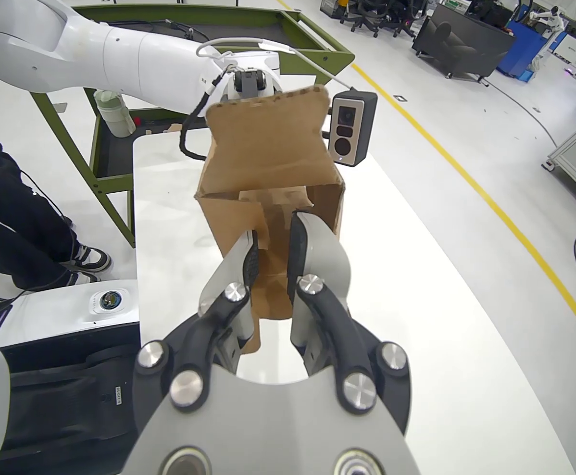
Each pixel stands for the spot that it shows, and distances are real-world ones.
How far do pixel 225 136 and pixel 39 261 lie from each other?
91.1 cm

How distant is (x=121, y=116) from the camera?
698mm

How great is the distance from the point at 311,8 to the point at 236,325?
18.616 feet

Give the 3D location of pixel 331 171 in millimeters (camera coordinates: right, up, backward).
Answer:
(20, 32, -114)

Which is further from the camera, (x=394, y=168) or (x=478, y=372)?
(x=394, y=168)

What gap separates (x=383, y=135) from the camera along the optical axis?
1.926 m

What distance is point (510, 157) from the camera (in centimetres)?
217.6

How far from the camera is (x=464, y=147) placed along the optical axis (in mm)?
2083

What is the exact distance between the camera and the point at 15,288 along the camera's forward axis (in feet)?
2.051

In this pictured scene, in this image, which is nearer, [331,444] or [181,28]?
[331,444]

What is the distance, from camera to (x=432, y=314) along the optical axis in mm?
425

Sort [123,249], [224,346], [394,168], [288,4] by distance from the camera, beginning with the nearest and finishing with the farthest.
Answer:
[224,346]
[123,249]
[394,168]
[288,4]

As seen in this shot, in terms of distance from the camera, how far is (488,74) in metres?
3.176

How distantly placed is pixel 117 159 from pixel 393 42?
4.672m

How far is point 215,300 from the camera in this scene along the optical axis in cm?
8.1

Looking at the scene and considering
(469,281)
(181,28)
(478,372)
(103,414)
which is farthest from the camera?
(469,281)

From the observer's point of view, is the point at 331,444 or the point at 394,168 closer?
the point at 331,444

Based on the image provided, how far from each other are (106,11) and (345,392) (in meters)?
0.972

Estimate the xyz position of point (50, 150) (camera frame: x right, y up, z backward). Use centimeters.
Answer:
(-140.1, 51.1, -120.5)

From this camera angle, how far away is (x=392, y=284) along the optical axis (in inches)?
17.46

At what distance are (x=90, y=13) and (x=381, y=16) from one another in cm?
467.6

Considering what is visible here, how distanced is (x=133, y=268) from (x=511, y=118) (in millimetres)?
4263

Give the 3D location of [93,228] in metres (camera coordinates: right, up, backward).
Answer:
(-0.912, 0.037, -0.998)
